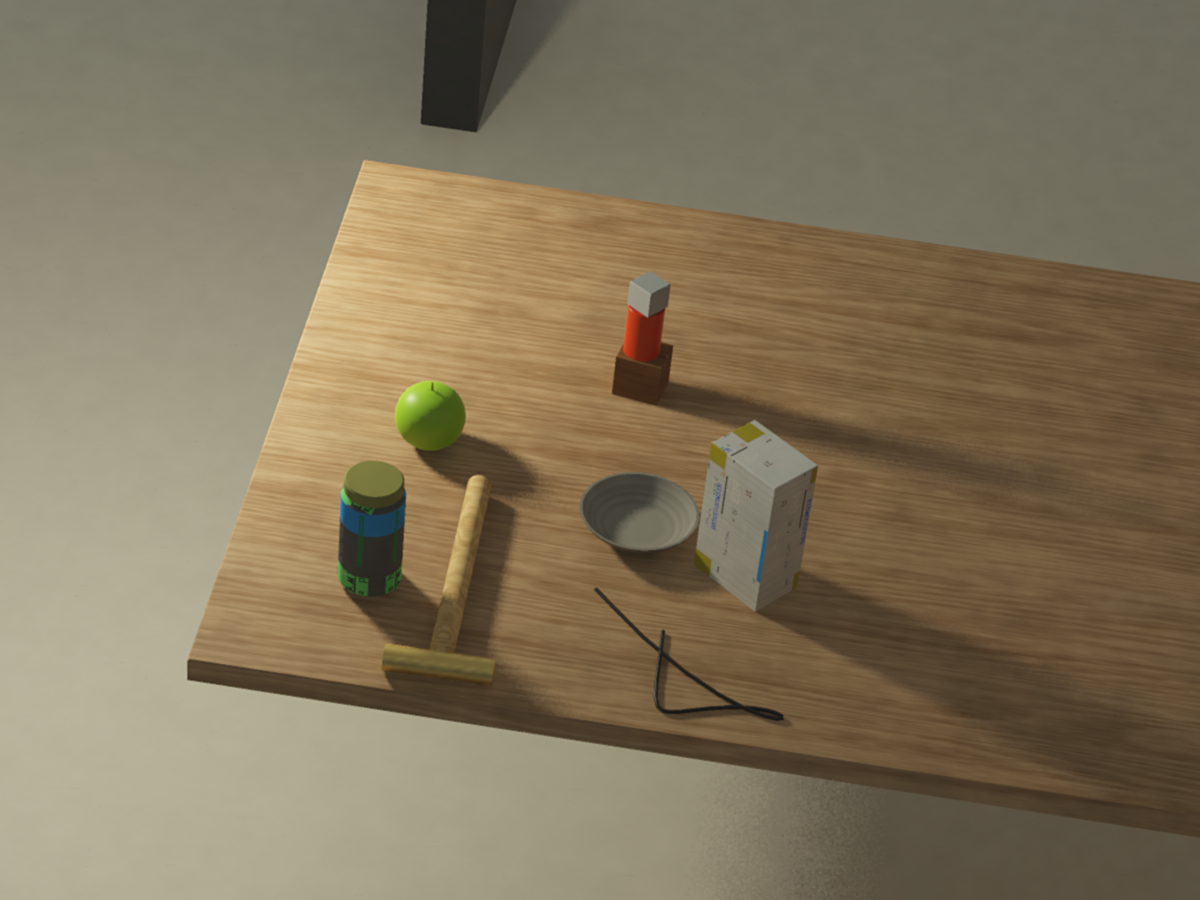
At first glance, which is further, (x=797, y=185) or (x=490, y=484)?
(x=797, y=185)

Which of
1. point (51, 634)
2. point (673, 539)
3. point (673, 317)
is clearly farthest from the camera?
point (51, 634)

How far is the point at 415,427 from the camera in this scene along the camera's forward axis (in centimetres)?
319.9

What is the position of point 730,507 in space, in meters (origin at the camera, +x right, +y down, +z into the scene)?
(0.133, 0.059, 3.046)

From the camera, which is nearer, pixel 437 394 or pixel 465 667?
pixel 465 667

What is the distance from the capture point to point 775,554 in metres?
3.050

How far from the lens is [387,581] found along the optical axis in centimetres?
303.9

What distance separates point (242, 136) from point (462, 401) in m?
1.940

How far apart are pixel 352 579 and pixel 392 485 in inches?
4.66

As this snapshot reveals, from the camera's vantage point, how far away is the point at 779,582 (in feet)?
10.127

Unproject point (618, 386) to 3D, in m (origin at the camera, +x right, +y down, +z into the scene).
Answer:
(0.021, -0.071, 3.335)

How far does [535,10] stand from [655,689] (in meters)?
2.691

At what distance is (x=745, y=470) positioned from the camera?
3.003 m

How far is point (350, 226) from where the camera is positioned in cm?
355.2

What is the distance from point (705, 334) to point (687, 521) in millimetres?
353

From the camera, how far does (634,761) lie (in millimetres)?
3983

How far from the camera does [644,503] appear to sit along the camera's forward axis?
319.6cm
